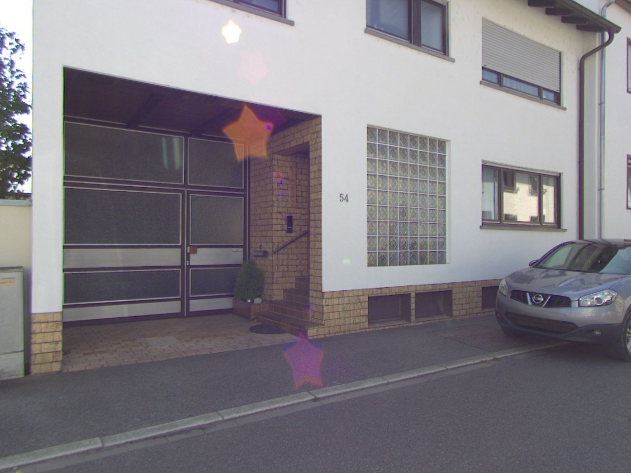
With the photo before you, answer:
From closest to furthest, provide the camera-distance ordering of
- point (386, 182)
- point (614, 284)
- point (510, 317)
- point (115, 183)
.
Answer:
point (614, 284) < point (510, 317) < point (115, 183) < point (386, 182)

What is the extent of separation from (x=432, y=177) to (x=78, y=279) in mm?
7187

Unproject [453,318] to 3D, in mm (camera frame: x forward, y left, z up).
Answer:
(8388, -2541, -1457)

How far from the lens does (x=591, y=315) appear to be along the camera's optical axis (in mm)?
5940

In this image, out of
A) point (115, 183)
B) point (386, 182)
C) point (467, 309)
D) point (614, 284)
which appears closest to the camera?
point (614, 284)

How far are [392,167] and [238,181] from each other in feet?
9.81

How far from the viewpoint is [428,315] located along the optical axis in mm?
8283

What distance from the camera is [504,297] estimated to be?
6.76 meters

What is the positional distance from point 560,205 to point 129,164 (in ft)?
31.8

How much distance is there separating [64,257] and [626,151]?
13689 millimetres

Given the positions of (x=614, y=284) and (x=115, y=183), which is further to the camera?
(x=115, y=183)

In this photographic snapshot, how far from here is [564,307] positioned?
609 centimetres

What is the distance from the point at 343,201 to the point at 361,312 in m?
1.75

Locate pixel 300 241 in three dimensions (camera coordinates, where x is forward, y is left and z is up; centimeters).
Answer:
(854, 31, -9)

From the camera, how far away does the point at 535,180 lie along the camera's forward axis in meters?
10.4

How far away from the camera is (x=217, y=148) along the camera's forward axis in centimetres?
950

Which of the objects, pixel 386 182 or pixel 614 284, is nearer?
pixel 614 284

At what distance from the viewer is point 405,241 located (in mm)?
8117

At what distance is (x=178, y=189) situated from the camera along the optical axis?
8051 mm

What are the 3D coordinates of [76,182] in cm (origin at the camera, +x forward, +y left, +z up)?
(706, 389, 86)

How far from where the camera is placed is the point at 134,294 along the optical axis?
9.02m

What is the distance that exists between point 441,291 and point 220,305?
424 cm
